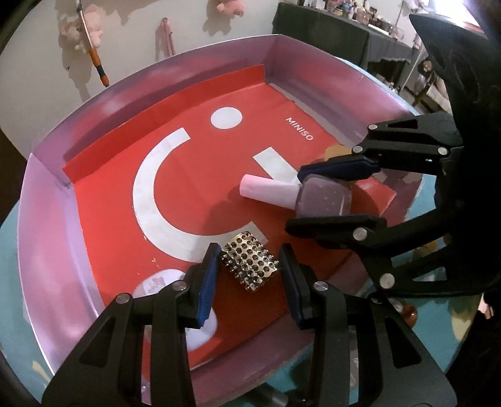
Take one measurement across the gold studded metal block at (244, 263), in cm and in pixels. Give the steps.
Actual span ≈ 2.3 cm
Edge pixels: (233, 274), (263, 247)
Apparent span = sqrt((263 - 233)^2 + (274 - 247)^2) = 40 px
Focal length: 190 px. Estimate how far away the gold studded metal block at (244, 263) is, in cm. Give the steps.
Depth = focal length * actual span / apparent span = 190 * 2.3 / 40 = 10.9 cm
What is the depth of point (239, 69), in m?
0.18
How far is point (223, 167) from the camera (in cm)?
16.0
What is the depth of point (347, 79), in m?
0.15
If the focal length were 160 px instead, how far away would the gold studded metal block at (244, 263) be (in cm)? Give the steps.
Depth = focal length * actual span / apparent span = 160 * 2.3 / 40 = 9.2 cm
